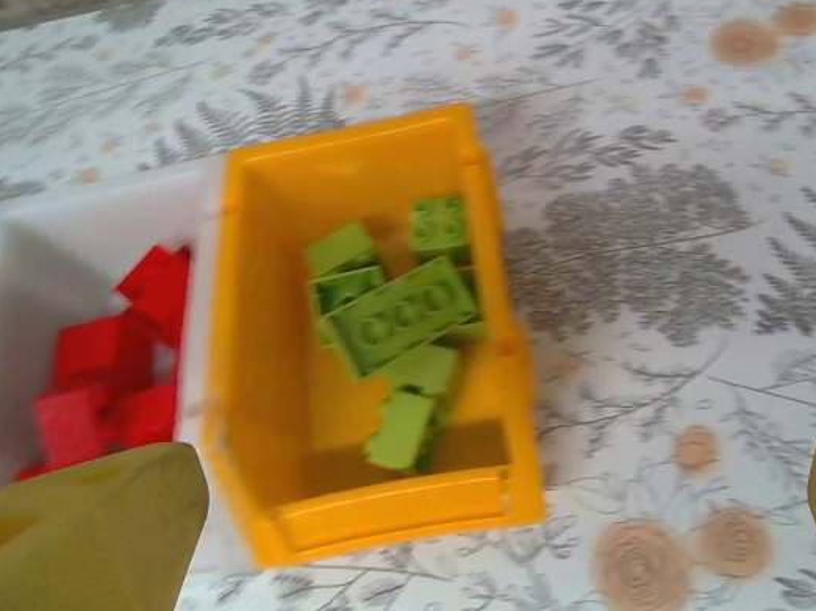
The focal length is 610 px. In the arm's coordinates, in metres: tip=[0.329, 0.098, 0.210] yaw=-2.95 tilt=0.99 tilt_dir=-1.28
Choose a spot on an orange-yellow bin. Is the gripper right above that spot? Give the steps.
Orange-yellow bin: pixel (288, 424)
Where the gripper would land: (575, 550)
Gap right in the image ≈ -0.123 m
Gap up in the image ≈ 0.052 m
Image right, in the arm's axes = (cos(yaw), sin(yaw)) = (cos(-2.95), sin(-2.95)) = (-0.982, -0.190)
Image up, in the arm's axes = (-sin(yaw), cos(yaw)) = (0.190, -0.982)
Move = gap right × image right + gap up × image up = -0.123 × (-0.982, -0.190) + 0.052 × (0.190, -0.982) = (0.131, -0.028) m
Target = tip + move = (0.329, 0.098) + (0.131, -0.028) = (0.460, 0.070) m
Distance to move = √(0.131² + (-0.028)²) = 0.134 m
Lined up (within 0.02 m)? 0.134 ≥ 0.02, so no
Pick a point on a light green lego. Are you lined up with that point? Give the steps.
Light green lego: pixel (347, 247)
Where the gripper would land: (575, 550)
Gap right in the image ≈ -0.103 m
Gap up in the image ≈ 0.138 m
Image right, in the arm's axes = (cos(yaw), sin(yaw)) = (cos(-2.95), sin(-2.95)) = (-0.982, -0.190)
Image up, in the arm's axes = (-sin(yaw), cos(yaw)) = (0.190, -0.982)
Move = gap right × image right + gap up × image up = -0.103 × (-0.982, -0.190) + 0.138 × (0.190, -0.982) = (0.127, -0.116) m
Target = tip + move = (0.329, 0.098) + (0.127, -0.116) = (0.456, -0.018) m
Distance to move = √(0.127² + (-0.116)²) = 0.172 m
Lined up (within 0.02 m)? 0.172 ≥ 0.02, so no
